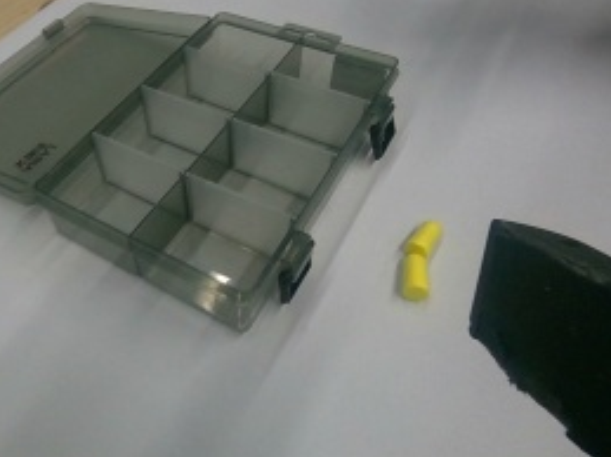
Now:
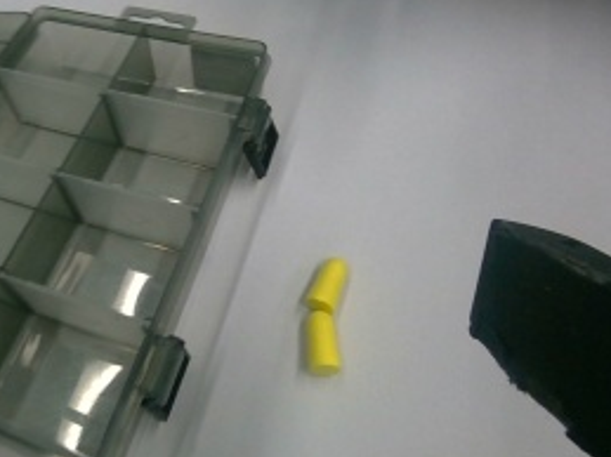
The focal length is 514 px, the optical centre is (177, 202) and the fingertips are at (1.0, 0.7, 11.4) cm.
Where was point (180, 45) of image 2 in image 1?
[327, 54]
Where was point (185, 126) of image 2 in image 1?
[326, 108]
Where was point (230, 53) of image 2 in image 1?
[366, 64]
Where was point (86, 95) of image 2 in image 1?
[254, 74]
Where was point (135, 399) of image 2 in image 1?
[278, 266]
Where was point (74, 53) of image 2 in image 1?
[240, 50]
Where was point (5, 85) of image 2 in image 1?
[188, 62]
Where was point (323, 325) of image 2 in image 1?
[418, 263]
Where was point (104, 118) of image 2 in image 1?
[262, 97]
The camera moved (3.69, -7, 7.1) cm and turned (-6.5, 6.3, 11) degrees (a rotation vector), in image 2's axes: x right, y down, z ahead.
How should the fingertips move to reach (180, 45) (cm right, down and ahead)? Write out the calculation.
Match in image 1: (327, 54)
Lens distortion: small
Without the rotation = (327, 54) rotated by (6.5, -6.3, -11) degrees = (236, -29)
Shift in y = -29 - 45 = -74 px
Pixels from centre = -29 - 202 = -231 px
Depth = (focal length · move down - pixels from centre · move ahead) / shift = (514 · (-7) - (-231) · 7.1) / (-74) = (-3598 - (-1640.1)) / (-74) = -1957.9 / (-74) = 26.5 cm
Right of the camera = (x - centre x) · depth / focal length = (180 - 177) · 26.5 / 514 = 0.2 cm
Down from the camera = (y - centre y) · depth / focal length = (45 - 202) · 26.5 / 514 = -8.1 cm
From the fingertips = (right, down, depth) - fingertips = (0.2, -8.1, 26.5) - (1.0, 0.7, 11.4) = (-0.8, -8.8, 15.1) cm
Is that point where the fingertips would close? no
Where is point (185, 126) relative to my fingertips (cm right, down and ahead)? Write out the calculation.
Match in image 1: (326, 108)
Lens distortion: small
Without the rotation = (326, 108) rotated by (6.5, -6.3, -11) degrees = (244, 28)
Shift in y = 28 - 126 = -98 px
Pixels from centre = 28 - 202 = -174 px
Depth = (focal length · move down - pixels from centre · move ahead) / shift = (514 · (-7) - (-174) · 7.1) / (-98) = (-3598 - (-1235.4)) / (-98) = -2362.6 / (-98) = 24.1 cm
Right of the camera = (x - centre x) · depth / focal length = (185 - 177) · 24.1 / 514 = 0.4 cm
Down from the camera = (y - centre y) · depth / focal length = (126 - 202) · 24.1 / 514 = -3.6 cm
From the fingertips = (right, down, depth) - fingertips = (0.4, -3.6, 24.1) - (1.0, 0.7, 11.4) = (-0.6, -4.3, 12.7) cm
Is that point where the fingertips would close? no
